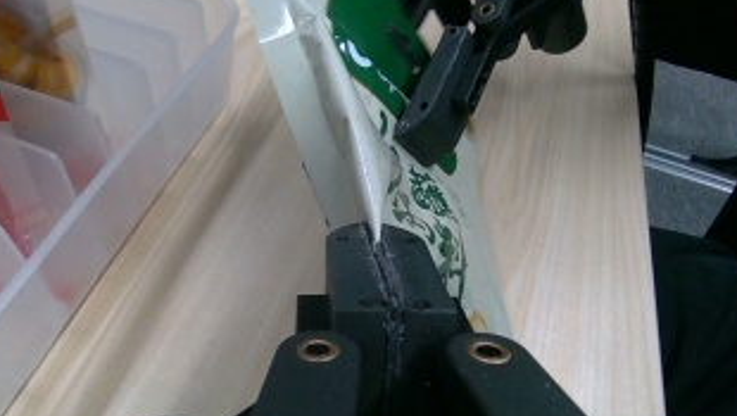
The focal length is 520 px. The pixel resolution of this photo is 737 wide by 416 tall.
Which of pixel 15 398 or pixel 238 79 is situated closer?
pixel 15 398

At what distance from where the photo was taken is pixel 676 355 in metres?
0.308

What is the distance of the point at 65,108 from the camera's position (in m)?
0.167

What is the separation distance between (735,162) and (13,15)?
156.3 centimetres

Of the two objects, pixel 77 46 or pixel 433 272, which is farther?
pixel 77 46

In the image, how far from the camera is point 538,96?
324mm

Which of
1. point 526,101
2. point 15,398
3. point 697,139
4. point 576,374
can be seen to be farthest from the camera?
point 697,139

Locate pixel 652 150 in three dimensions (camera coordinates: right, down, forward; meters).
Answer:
(0.695, -0.138, 1.335)

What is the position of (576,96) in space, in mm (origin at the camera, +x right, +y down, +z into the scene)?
(126, -68, 330)

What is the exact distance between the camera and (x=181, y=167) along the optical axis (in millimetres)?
243

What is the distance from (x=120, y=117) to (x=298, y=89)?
10.9 centimetres

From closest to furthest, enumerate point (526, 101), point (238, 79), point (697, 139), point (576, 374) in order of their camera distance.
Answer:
point (576, 374) < point (238, 79) < point (526, 101) < point (697, 139)

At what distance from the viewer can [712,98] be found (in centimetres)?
154.0

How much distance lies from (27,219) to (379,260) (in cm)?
13.5

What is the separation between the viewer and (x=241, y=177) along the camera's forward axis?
245mm

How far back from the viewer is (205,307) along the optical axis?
0.647 feet

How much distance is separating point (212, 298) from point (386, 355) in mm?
137

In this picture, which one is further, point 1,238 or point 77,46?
point 77,46

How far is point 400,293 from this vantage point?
8.5 cm

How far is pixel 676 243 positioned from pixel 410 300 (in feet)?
1.141

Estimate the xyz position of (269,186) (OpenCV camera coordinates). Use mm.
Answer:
(-47, -10, 244)

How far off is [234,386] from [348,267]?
11.1 centimetres

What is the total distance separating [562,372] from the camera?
0.204 metres
